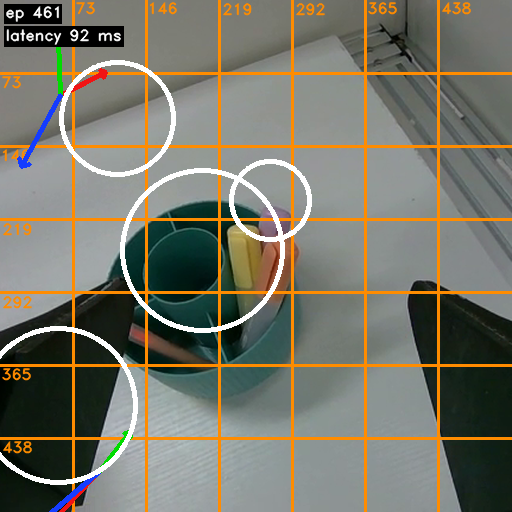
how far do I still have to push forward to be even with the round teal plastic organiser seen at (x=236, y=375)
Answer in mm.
55 millimeters.
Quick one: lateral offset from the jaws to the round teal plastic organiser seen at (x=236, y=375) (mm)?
Left 23 millimeters.
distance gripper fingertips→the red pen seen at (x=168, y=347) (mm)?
224 millimeters.
